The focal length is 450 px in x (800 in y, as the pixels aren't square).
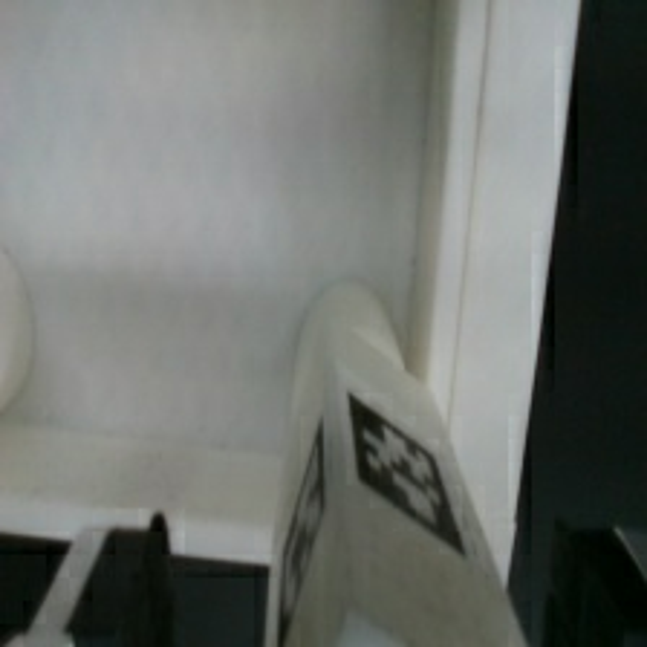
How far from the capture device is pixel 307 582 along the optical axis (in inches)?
2.93

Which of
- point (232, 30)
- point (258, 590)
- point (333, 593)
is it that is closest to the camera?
point (333, 593)

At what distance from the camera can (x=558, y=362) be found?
151 millimetres

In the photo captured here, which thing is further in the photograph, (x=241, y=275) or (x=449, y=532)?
(x=241, y=275)

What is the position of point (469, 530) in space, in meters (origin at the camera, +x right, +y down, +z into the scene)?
(0.026, 0.022, 0.083)

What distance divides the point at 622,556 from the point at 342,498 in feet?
0.155

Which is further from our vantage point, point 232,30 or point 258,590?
point 258,590

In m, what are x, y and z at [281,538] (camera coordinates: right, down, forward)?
(-0.010, 0.028, 0.103)

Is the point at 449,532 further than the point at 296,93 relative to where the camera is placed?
No

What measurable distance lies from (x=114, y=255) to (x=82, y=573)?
0.082m

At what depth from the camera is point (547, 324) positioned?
0.149m

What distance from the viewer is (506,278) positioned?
11.7 centimetres

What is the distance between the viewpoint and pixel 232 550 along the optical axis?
0.426ft

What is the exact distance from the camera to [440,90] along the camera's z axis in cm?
12.2

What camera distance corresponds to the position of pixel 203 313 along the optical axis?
14.5 cm

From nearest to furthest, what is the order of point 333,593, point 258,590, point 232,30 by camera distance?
point 333,593 < point 232,30 < point 258,590

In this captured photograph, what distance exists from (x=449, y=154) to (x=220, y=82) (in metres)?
0.066

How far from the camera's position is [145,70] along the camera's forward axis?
132mm

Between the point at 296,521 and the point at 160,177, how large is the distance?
78 mm

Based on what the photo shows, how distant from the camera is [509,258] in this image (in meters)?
0.116

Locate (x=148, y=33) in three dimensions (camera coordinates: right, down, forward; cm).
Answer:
(-5.1, -4.6, 13.0)

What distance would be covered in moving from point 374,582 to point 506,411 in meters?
0.075

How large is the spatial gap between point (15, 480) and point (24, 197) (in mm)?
47
